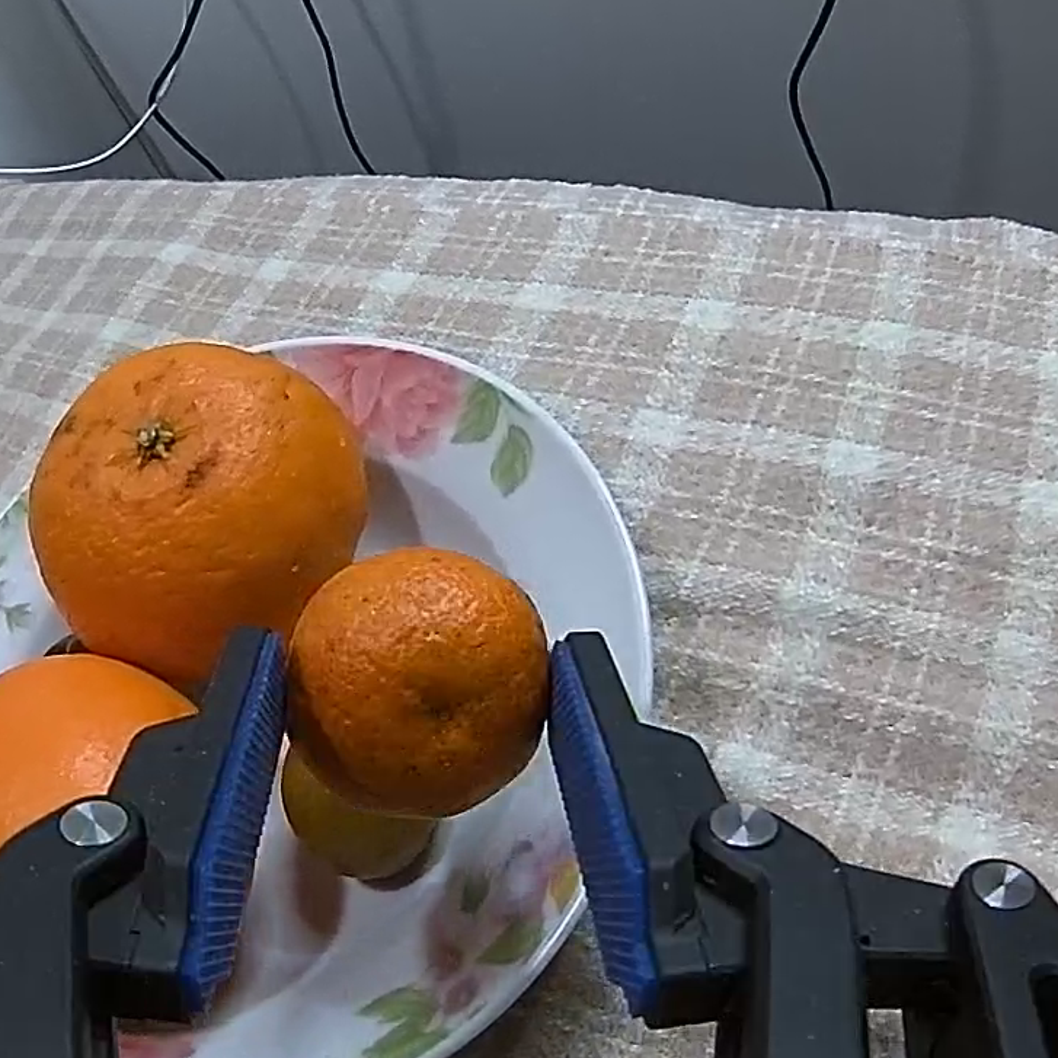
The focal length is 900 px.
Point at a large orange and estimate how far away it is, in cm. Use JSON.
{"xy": [201, 483], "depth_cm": 16.6}
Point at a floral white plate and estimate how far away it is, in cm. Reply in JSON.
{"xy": [355, 988], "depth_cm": 13.8}
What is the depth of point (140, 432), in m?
0.17
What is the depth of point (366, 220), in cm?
30.2
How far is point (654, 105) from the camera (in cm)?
40.7
